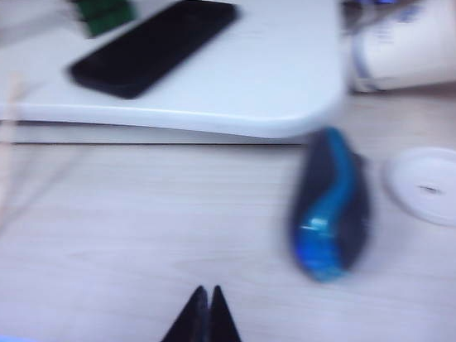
does the gripper's pointing line pass within 50mm of the black phone at pixel (121, 69)
Return a boolean.
false
How far are the gripper fingertips from the white lid at pixel (444, 186)? (in millimetres)
220mm
What is the remaining forward travel for the fingers to reach the black phone at pixel (121, 69)? (in millimetres)
228mm
